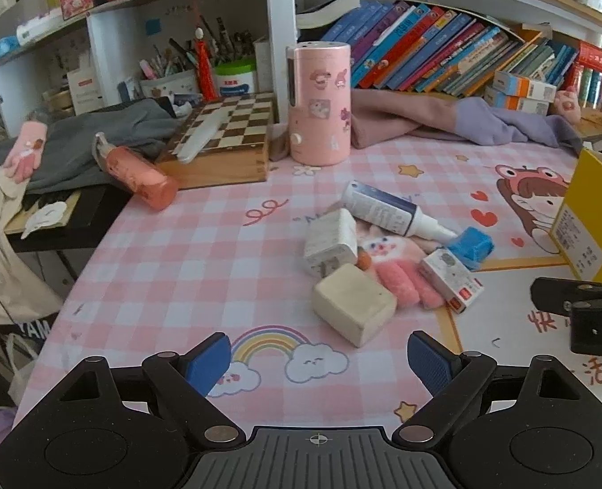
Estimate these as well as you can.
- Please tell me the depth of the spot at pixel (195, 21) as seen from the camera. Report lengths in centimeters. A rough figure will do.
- Around 68 cm.
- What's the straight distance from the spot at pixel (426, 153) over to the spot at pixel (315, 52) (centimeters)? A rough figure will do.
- Estimated: 23 cm.
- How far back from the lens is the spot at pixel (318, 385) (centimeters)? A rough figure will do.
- Roughly 22 cm.
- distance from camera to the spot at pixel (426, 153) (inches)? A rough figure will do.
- Estimated at 19 in.
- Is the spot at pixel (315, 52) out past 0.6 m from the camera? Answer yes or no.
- no
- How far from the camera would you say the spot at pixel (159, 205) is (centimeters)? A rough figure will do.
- Around 38 cm.
